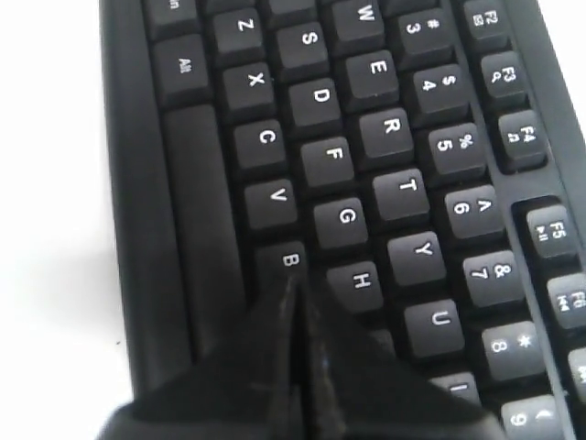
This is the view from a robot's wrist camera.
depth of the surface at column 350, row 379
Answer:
Roughly 7 cm.
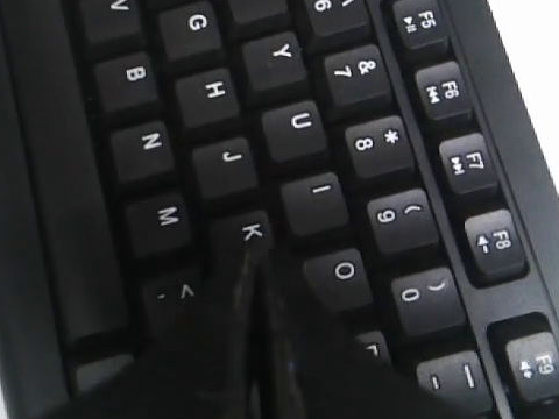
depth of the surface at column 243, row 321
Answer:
Roughly 9 cm.
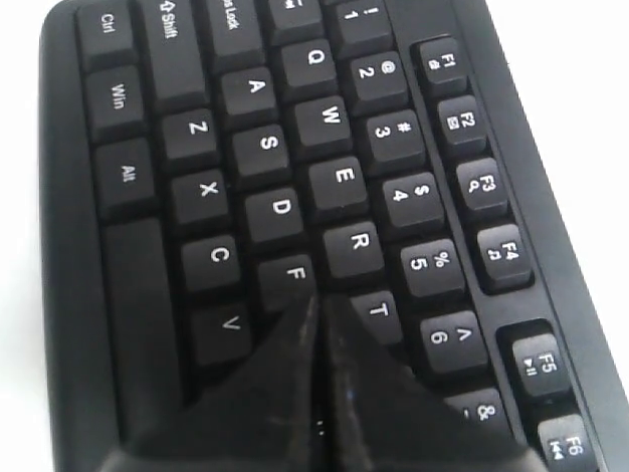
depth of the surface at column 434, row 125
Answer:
Roughly 14 cm.
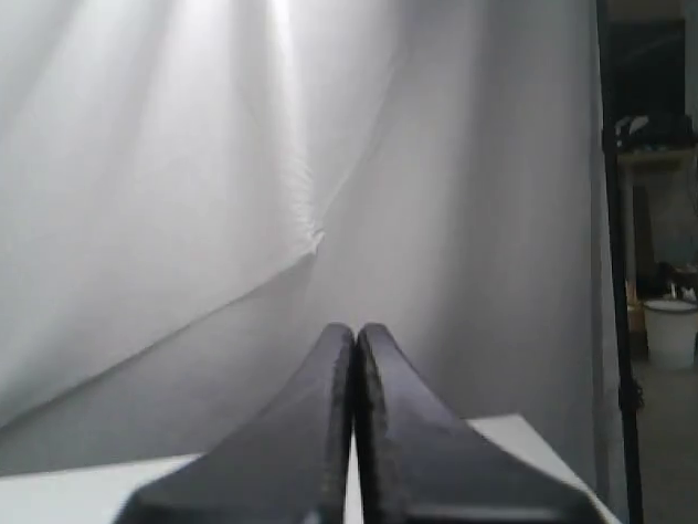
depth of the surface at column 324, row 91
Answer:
Roughly 88 cm.
